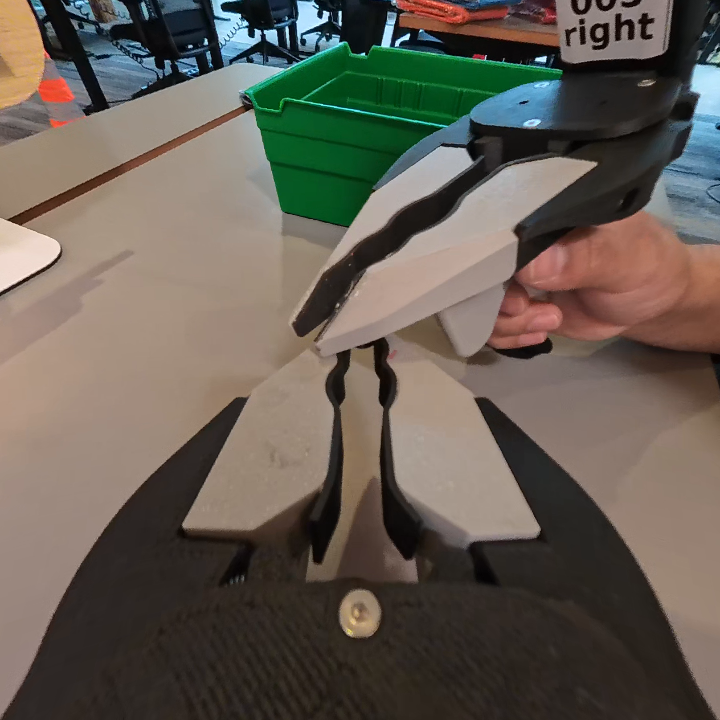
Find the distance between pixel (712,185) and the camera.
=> about 222.1 cm
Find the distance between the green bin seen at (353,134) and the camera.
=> about 28.0 cm
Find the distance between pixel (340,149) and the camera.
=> about 29.3 cm
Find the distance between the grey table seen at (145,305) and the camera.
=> about 27.4 cm
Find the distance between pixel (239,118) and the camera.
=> about 53.0 cm
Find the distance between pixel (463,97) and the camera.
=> about 40.3 cm
